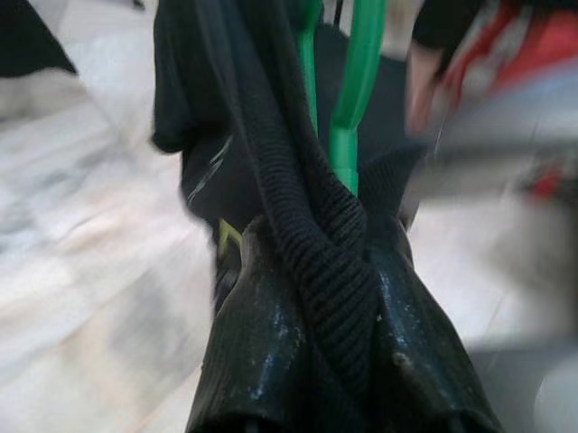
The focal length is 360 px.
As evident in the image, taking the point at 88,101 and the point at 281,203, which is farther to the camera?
the point at 88,101

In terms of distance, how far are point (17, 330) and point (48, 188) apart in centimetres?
33.2

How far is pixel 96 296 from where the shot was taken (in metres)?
0.80

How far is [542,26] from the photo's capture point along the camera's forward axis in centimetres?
86.0

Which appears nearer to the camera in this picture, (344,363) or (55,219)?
(344,363)

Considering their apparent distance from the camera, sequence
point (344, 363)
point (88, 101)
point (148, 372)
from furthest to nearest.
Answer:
point (88, 101) → point (148, 372) → point (344, 363)

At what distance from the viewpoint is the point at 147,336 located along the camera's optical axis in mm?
770

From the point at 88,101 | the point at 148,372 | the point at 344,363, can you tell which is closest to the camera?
the point at 344,363

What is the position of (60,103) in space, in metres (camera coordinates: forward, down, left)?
(0.957, -0.309, 0.604)

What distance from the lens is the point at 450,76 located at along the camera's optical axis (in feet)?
3.03

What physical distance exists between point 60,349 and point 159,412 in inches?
9.75

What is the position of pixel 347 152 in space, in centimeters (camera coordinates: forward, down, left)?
(8.1, -1.5, -1.3)

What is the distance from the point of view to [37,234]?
0.84m

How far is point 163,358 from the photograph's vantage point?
0.75 meters

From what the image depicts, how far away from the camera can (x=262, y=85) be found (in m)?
0.09

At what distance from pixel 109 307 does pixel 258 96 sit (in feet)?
2.71

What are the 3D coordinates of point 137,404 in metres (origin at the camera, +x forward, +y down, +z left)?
(0.718, 0.368, 0.298)

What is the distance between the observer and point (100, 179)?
891 mm

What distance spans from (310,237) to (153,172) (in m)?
0.92

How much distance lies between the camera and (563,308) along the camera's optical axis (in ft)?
2.78

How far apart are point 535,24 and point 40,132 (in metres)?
1.25

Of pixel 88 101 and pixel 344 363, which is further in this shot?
pixel 88 101

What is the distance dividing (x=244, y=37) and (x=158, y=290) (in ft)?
2.59
